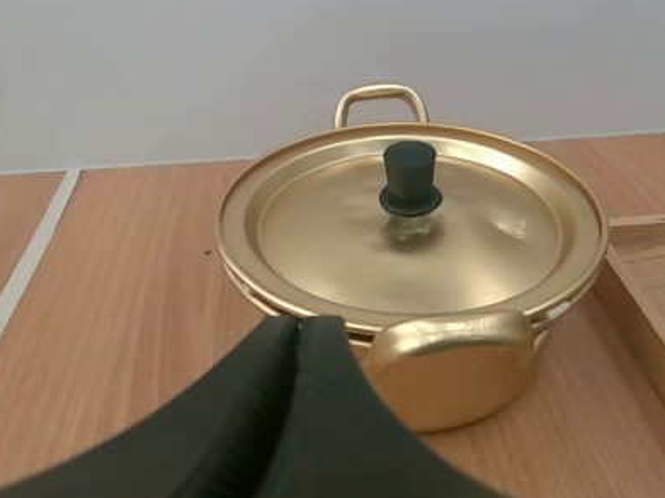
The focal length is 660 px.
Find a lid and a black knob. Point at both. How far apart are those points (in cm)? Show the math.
Lid: at (380, 225), depth: about 28.0 cm
Black knob: at (409, 194), depth: about 28.2 cm
Difference in the image plane: about 1.8 cm
Depth difference = 28.2 - 28.0 = 0.2 cm
Total distance = sqrt(difference in the image plane^2 + depth difference^2) = sqrt(1.8^2 + 0.2^2) = 1.8 cm
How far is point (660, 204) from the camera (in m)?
0.430
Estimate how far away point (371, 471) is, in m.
0.064
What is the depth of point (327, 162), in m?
0.343
